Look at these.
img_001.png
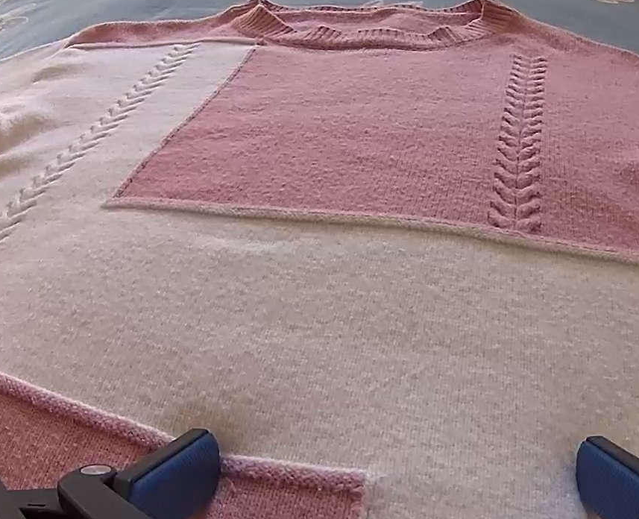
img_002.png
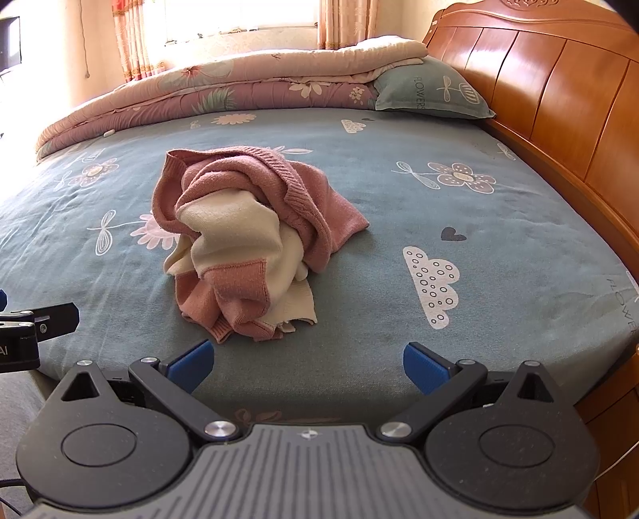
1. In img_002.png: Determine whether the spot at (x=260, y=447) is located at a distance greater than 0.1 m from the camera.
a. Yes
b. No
b
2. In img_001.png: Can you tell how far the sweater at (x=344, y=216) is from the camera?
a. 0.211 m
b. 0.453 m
a
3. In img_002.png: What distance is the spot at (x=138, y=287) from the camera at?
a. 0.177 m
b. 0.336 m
b
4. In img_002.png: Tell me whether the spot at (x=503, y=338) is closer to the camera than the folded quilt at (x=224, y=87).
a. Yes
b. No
a
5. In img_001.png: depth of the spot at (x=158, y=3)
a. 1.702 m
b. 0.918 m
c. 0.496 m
c
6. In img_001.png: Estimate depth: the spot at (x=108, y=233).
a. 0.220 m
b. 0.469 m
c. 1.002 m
a
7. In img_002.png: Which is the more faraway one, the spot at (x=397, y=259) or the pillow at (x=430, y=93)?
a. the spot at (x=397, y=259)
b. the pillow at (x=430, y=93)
b
